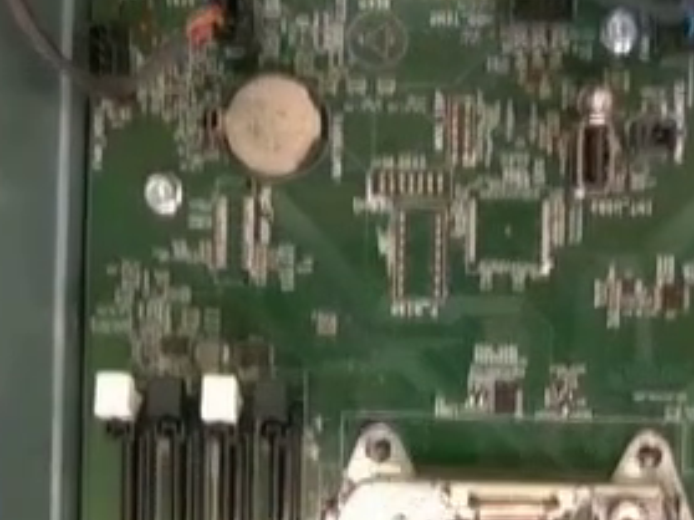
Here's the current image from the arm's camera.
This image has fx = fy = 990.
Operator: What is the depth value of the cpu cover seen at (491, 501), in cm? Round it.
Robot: 20cm
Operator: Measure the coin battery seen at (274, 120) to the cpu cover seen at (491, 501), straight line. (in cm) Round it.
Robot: 9cm
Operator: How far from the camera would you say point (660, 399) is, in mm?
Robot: 199mm
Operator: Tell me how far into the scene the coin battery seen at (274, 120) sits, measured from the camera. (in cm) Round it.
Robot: 20cm
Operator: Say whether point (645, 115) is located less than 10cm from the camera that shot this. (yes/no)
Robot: no
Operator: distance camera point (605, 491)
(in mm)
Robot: 196mm
